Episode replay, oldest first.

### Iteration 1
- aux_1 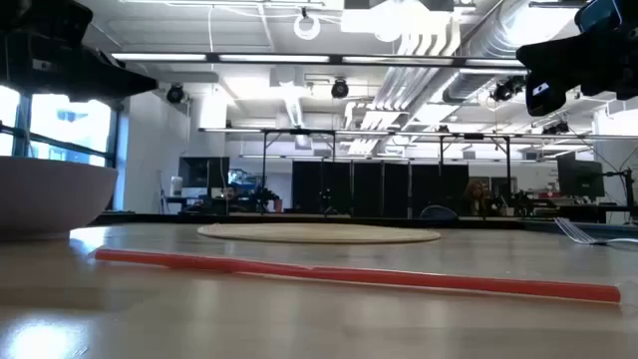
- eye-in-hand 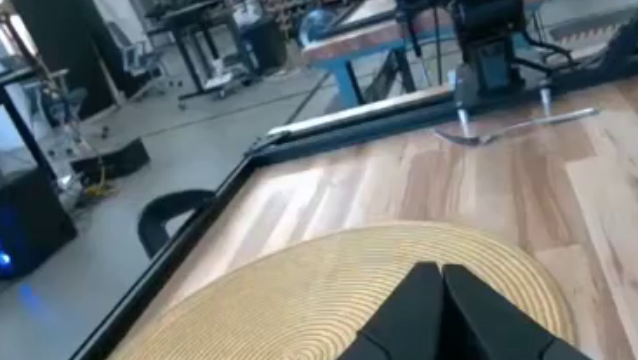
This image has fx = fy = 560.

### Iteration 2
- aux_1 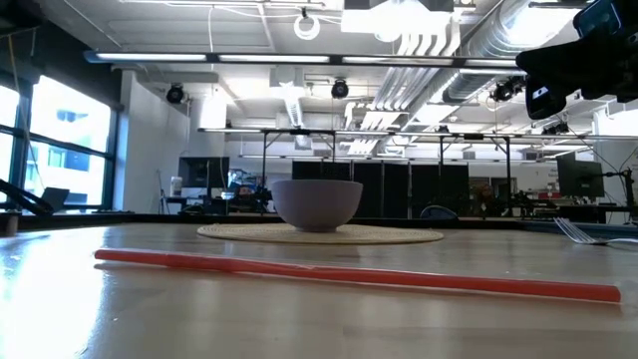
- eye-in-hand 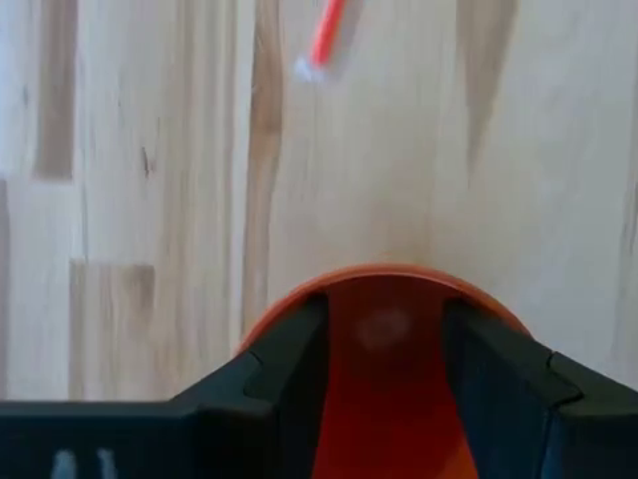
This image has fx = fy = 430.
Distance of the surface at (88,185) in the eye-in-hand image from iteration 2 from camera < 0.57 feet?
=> Nope.
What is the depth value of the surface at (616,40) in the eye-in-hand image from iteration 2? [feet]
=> About 0.6 feet.
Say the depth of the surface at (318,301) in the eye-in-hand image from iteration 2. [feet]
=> Roughly 0.3 feet.
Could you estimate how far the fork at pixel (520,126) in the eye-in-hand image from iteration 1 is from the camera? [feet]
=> I'd say 2.1 feet.
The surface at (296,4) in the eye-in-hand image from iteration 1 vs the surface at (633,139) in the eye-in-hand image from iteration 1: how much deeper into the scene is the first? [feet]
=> 13.3 feet, approximately.
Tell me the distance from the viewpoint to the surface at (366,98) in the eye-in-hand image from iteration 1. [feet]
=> It's 6.6 feet away.
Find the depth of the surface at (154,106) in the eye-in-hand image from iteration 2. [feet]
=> Close to 0.7 feet.
